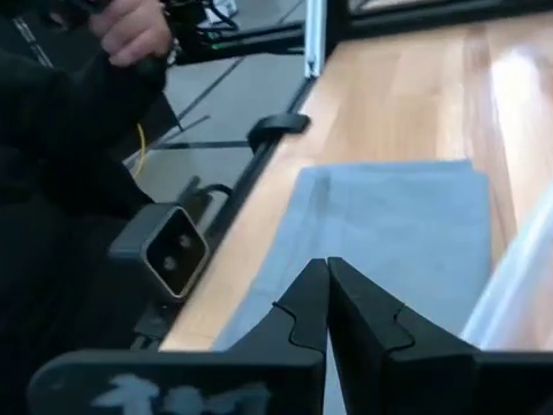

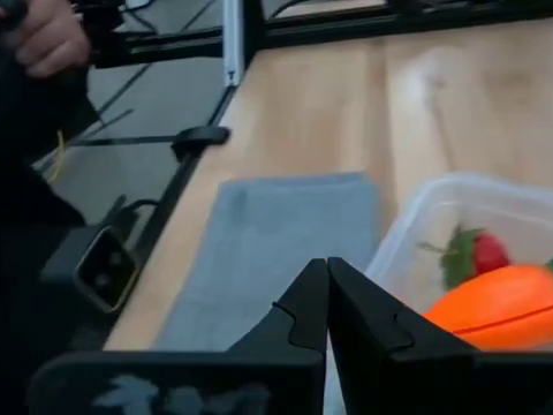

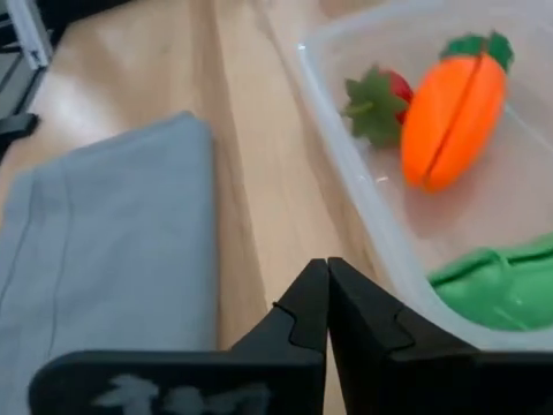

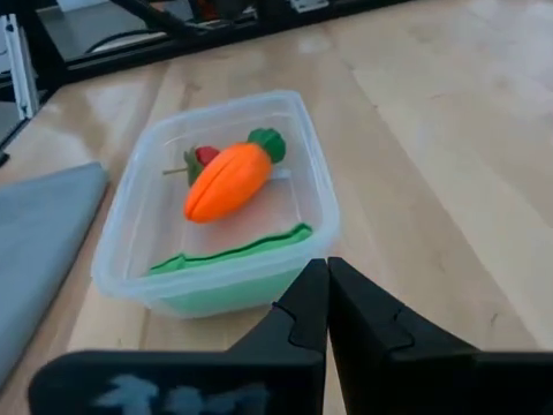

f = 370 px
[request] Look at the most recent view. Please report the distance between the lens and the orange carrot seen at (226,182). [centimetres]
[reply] Seen from the camera, the orange carrot seen at (226,182) lies at a depth of 24.8 cm.
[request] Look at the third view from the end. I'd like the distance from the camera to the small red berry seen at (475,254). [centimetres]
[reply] The depth at the small red berry seen at (475,254) is 19.5 cm.
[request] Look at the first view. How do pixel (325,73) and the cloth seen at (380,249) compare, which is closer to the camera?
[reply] Of the cloth seen at (380,249) and pixel (325,73), the one nearer the lens is the cloth seen at (380,249).
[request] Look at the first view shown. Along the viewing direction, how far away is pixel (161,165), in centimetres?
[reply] Pixel (161,165) sits 204.3 cm from the camera.
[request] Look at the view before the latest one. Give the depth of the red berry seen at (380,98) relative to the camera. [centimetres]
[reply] The camera sees the red berry seen at (380,98) at a depth of 17.6 cm.
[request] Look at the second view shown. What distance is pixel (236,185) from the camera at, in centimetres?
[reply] Pixel (236,185) lies at roughly 29.0 cm from the camera.
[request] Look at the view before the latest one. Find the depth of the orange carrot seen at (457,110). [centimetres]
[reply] Along the camera's viewing axis, the orange carrot seen at (457,110) is 15.1 cm out.
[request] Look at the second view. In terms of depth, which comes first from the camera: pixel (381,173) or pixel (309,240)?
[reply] Comparing pixel (381,173) with pixel (309,240), the nearer to the camera is pixel (309,240).
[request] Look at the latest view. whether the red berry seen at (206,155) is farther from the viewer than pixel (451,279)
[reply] yes
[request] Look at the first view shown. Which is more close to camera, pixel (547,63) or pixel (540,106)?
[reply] Between pixel (547,63) and pixel (540,106), the one closer to the camera is pixel (540,106).
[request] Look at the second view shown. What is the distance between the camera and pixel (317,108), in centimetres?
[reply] Pixel (317,108) sits 38.6 cm from the camera.
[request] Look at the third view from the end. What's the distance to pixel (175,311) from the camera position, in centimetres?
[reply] The image puts pixel (175,311) at a depth of 22.5 cm.
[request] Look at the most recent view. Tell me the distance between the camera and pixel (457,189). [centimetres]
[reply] The depth at pixel (457,189) is 23.5 cm.
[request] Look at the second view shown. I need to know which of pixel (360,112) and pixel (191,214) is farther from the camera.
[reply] Of the two, pixel (360,112) and pixel (191,214), the farther is pixel (360,112).
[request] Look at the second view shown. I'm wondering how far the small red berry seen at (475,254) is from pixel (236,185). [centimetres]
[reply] The Euclidean distance from pixel (236,185) to the small red berry seen at (475,254) measures 17.1 cm.
